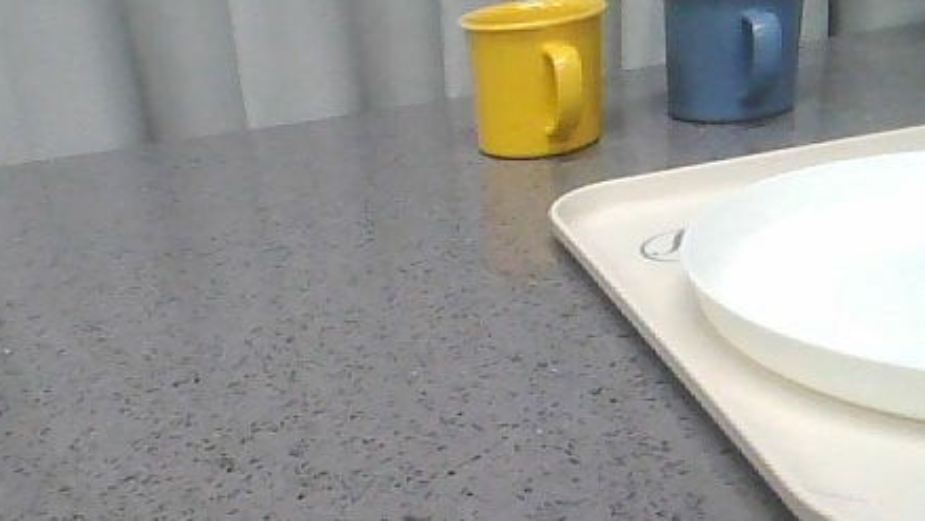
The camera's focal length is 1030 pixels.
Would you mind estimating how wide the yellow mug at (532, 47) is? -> 6.2 centimeters
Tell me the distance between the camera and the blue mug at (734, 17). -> 51.8 centimeters
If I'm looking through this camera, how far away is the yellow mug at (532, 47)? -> 50.5 centimeters
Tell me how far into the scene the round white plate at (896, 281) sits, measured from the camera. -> 34.1 centimeters
